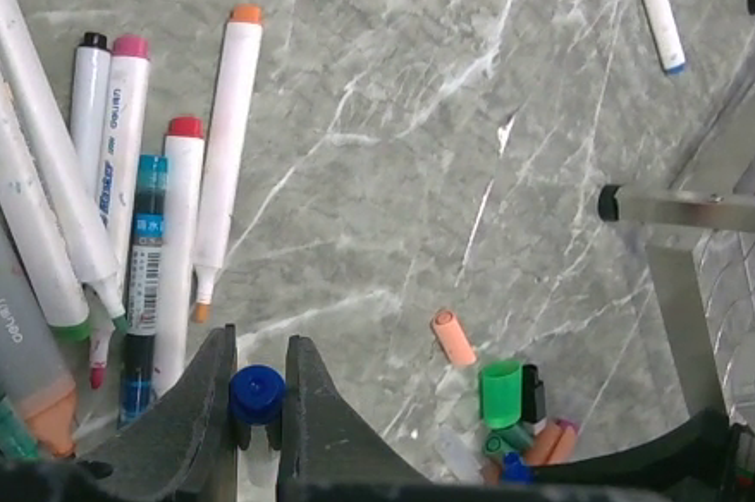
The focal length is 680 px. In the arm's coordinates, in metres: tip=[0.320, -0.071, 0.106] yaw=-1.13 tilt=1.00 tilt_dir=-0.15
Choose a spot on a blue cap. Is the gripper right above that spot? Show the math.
Blue cap: at (255, 385)
Going straight down, the gripper lands at: (119, 305)
Gap right in the image: about -0.023 m, ignoring height (the point only appears right of the landing spot because of the viewpoint)
Gap up in the image: about 0.001 m
Image right, in the arm's axes = (cos(yaw), sin(yaw)) = (cos(-1.13), sin(-1.13)) = (0.427, -0.904)
Image up, in the arm's axes = (-sin(yaw), cos(yaw)) = (0.904, 0.427)
Move = gap right * image right + gap up * image up = -0.023 * (0.427, -0.904) + 0.001 * (0.904, 0.427) = (-0.009, 0.021) m
New position = tip + move = (0.320, -0.071) + (-0.009, 0.021) = (0.311, -0.050) m
Length of the move = sqrt((-0.009)^2 + 0.021^2) = 0.023 m
Lined up (within 0.02 m)? 0.023 >= 0.02, so no
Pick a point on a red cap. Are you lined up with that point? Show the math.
Red cap: at (129, 45)
Going straight down, the gripper lands at: (119, 305)
Gap right in the image: about 0.009 m
Gap up in the image: about 0.080 m
Image right, in the arm's axes = (cos(yaw), sin(yaw)) = (cos(-1.13), sin(-1.13)) = (0.427, -0.904)
Image up, in the arm's axes = (-sin(yaw), cos(yaw)) = (0.904, 0.427)
Move = gap right * image right + gap up * image up = 0.009 * (0.427, -0.904) + 0.080 * (0.904, 0.427) = (0.076, 0.026) m
New position = tip + move = (0.320, -0.071) + (0.076, 0.026) = (0.396, -0.045) m
Length of the move = sqrt(0.076^2 + 0.026^2) = 0.080 m
Lined up (within 0.02 m)? 0.080 >= 0.02, so no
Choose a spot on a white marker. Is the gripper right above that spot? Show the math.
White marker: at (243, 28)
Going straight down, the gripper lands at: (119, 305)
Gap right in the image: about 0.051 m
Gap up in the image: about 0.091 m
Image right, in the arm's axes = (cos(yaw), sin(yaw)) = (cos(-1.13), sin(-1.13)) = (0.427, -0.904)
Image up, in the arm's axes = (-sin(yaw), cos(yaw)) = (0.904, 0.427)
Move = gap right * image right + gap up * image up = 0.051 * (0.427, -0.904) + 0.091 * (0.904, 0.427) = (0.104, -0.007) m
New position = tip + move = (0.320, -0.071) + (0.104, -0.007) = (0.424, -0.078) m
Length of the move = sqrt(0.104^2 + (-0.007)^2) = 0.104 m
Lined up (within 0.02 m)? 0.104 >= 0.02, so no
